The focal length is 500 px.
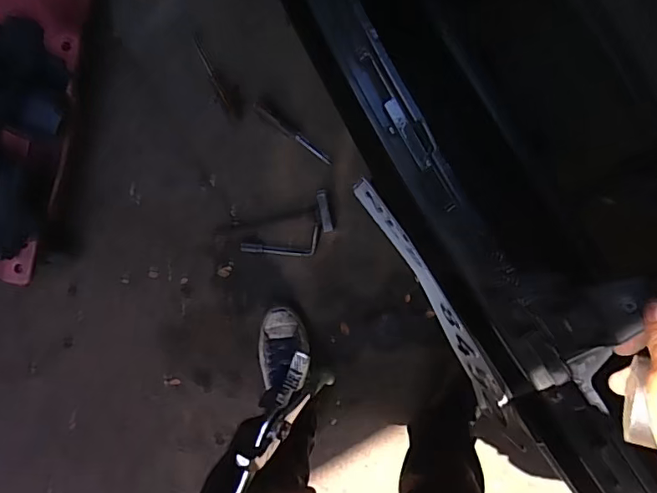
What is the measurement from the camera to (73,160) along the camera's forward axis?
3.479 feet

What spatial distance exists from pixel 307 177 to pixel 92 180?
462mm

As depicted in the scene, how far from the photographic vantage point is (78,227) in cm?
107.7

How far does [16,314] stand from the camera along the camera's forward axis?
1108 mm

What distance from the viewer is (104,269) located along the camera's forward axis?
3.614 feet

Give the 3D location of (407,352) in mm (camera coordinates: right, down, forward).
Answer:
(174, 233, 1102)

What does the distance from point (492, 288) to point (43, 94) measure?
0.971 metres

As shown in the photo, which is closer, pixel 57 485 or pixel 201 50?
pixel 201 50

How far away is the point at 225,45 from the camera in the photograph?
1049 millimetres

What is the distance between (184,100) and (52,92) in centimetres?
25.9

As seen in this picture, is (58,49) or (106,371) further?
(106,371)

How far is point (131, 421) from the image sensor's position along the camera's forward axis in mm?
1122

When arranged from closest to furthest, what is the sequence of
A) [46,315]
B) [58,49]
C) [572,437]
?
1. [572,437]
2. [58,49]
3. [46,315]

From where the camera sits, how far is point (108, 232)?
3.581 ft

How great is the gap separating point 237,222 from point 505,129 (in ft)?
2.085

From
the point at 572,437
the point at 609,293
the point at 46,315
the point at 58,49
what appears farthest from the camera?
the point at 46,315

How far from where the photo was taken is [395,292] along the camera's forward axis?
1.103 metres

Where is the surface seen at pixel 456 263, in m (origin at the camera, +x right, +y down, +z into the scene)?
(0.134, 0.018, 0.524)

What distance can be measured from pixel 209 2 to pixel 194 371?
30.89 inches

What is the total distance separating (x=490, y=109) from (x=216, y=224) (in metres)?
0.657

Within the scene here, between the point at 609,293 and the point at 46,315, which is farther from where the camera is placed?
the point at 46,315

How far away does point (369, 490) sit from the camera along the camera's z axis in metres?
1.103

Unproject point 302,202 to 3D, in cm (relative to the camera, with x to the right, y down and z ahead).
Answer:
(-5.8, -9.7, 110.1)
